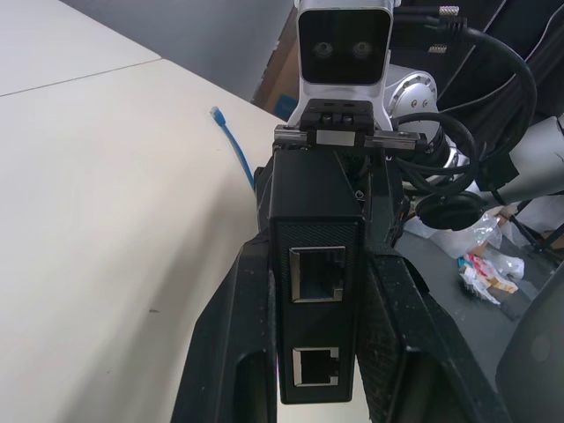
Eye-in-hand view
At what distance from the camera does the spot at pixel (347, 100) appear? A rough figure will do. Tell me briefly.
From where the picture was taken, the spot at pixel (347, 100) is about 17 centimetres away.
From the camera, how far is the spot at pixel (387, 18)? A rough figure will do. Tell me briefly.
From where the picture was taken, the spot at pixel (387, 18) is about 14 centimetres away.
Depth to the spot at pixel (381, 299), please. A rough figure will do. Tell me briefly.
The spot at pixel (381, 299) lies at roughly 7 centimetres from the camera.
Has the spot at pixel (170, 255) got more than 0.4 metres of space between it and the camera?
no
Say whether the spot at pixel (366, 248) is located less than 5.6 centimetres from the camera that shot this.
no
